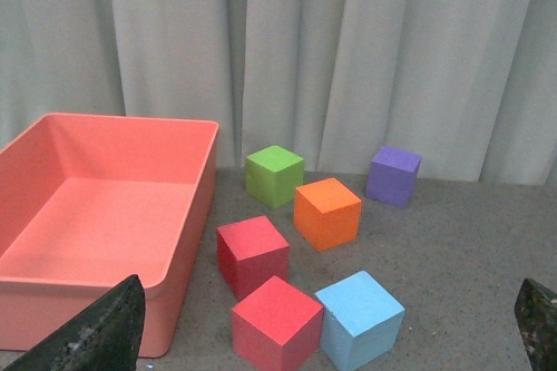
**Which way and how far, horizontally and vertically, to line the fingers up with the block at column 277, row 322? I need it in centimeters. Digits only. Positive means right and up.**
(-1.7, -20.8)

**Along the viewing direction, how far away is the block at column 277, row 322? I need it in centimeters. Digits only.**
38.4

